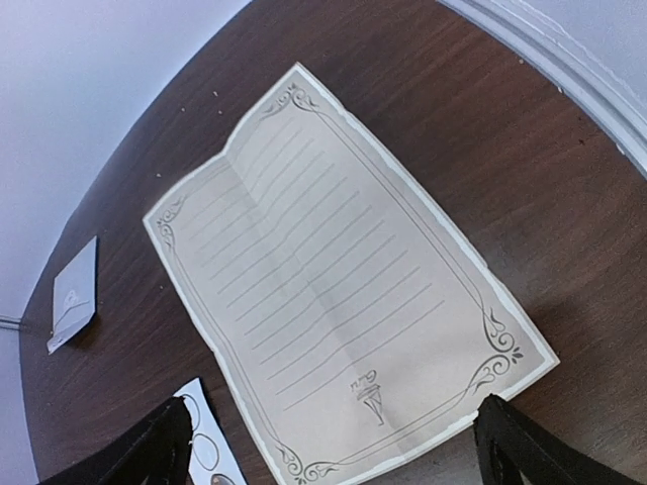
[request] Give the lateral move that would center the gripper on the pale sheet located at (356, 322). Measure in m. Use a full sentence.
[reply] To line the gripper up with the pale sheet located at (356, 322), it needs to move 0.014 m to the right.
[request] What's the range from the camera to the pale sheet located at (356, 322)? Measure in m. Use a full sentence.
[reply] The z-distance from the camera to the pale sheet located at (356, 322) is 0.197 m.
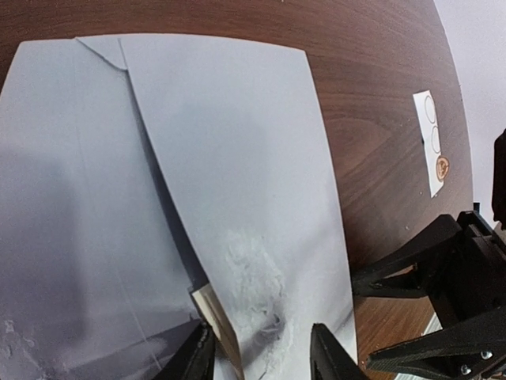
[request] Give the lateral move that would center the gripper on the envelope. Measure in m. Use a full sentence.
[reply] To line the gripper up with the envelope, it needs to move 0.053 m to the left.
[request] What's the range from the camera to the envelope? Measure in m. Use a full sentence.
[reply] The z-distance from the camera to the envelope is 0.071 m.
